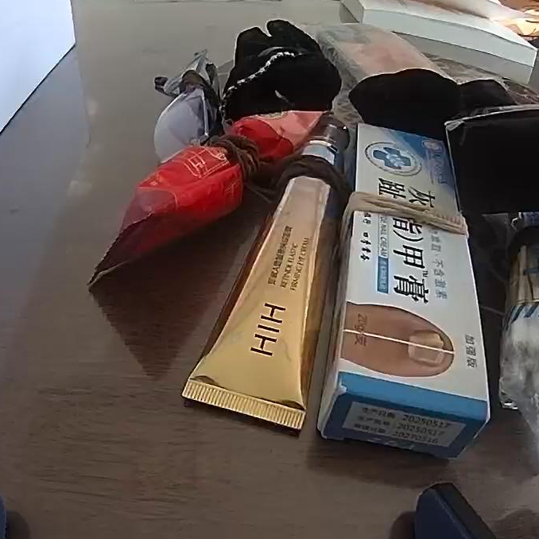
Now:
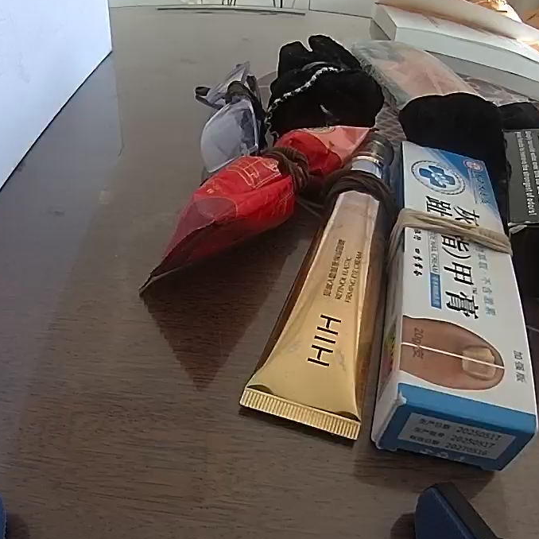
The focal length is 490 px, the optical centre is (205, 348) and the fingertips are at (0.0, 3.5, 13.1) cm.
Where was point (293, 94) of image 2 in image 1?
[247, 80]
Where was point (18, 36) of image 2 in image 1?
out of view
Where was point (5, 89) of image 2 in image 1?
out of view
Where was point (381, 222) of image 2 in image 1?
[333, 207]
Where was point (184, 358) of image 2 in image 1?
[134, 351]
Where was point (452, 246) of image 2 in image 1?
[404, 229]
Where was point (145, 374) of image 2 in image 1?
[93, 368]
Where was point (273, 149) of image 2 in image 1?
[223, 137]
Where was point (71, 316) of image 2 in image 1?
[24, 313]
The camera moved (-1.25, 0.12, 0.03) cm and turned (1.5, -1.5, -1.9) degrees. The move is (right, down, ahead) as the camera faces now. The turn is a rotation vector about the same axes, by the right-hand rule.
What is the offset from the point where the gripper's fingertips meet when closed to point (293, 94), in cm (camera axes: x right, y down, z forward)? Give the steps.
Match in image 1: (247, 80)
Lens distortion: too large to triangulate
Depth ≈ 21.0 cm
Right of the camera ≈ 4.2 cm
Down from the camera ≈ -12.2 cm
Offset = (right, down, depth) - fingertips = (4.2, -12.2, 21.0) - (0.0, 3.5, 13.1) = (4.2, -15.7, 7.9) cm
If I closed now, would that point be between the fingertips? no
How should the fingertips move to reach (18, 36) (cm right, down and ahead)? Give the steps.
Match in image 1: out of view, so can't triangulate
Depth ≈ 19.3 cm
Right of the camera ≈ -9.2 cm
Down from the camera ≈ -15.4 cm
Offset = (right, down, depth) - fingertips = (-9.2, -15.4, 19.3) - (0.0, 3.5, 13.1) = (-9.2, -18.9, 6.2) cm
If I closed now, would that point be between the fingertips? no
